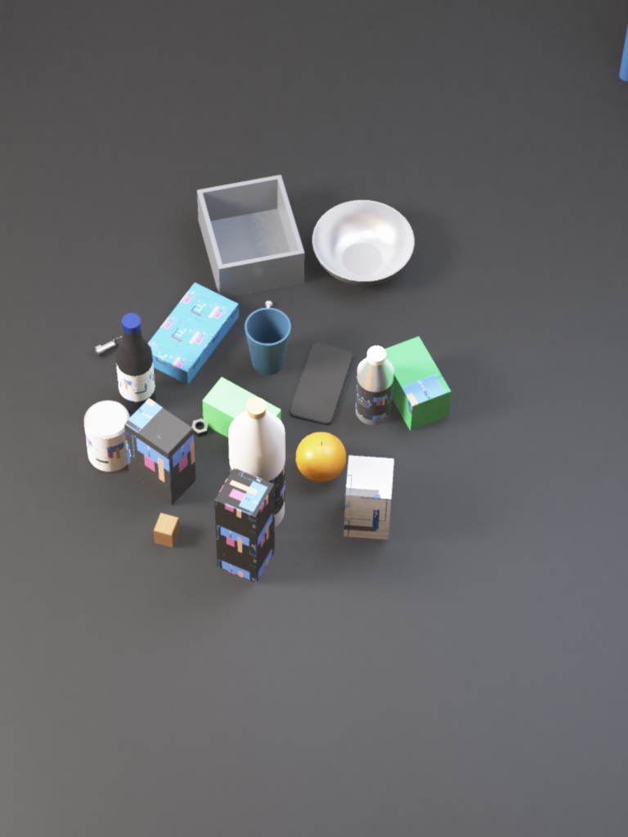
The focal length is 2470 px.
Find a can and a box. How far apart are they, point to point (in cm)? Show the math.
Can: at (106, 435), depth ≈ 400.5 cm
Box: at (368, 497), depth ≈ 392.4 cm
Difference across the image ≈ 43.4 cm
Depth difference = 400.5 − 392.4 = 8.1 cm
Distance = √(difference across the image² + depth difference²) = √(43.4² + 8.1²) = 44.1 cm
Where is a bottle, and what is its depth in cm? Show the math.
Location: (134, 366)
Opposite edges: (117, 364), (152, 361)
Span in pixels = √((152 − 117)² + (364 − 361)²) = 35 px
True span ≈ 5.8 cm
Distance from the camera = focal length × true span ÷ span in pixels = 2470 × 5.8 ÷ 35 = 409.3 cm
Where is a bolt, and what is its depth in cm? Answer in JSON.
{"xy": [107, 346], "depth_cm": 421.7}
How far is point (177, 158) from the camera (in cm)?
446.3
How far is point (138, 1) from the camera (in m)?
4.672
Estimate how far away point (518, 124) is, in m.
4.516
